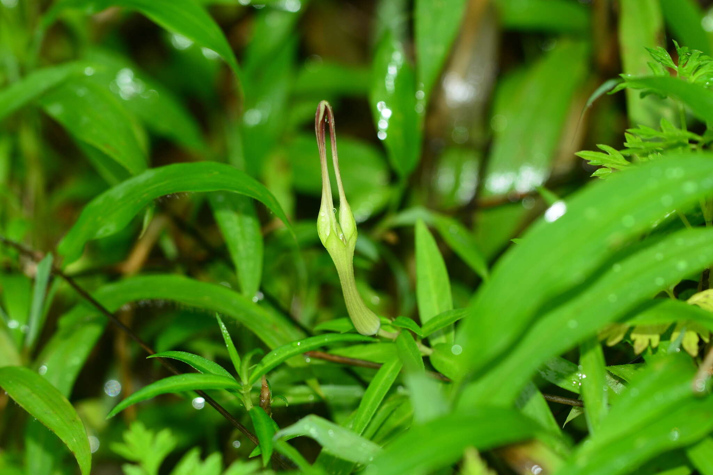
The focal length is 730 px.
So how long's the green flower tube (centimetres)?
4.2
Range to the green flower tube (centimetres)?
13.2
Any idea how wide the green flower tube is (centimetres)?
0.7
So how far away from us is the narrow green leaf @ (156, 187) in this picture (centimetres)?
15.0
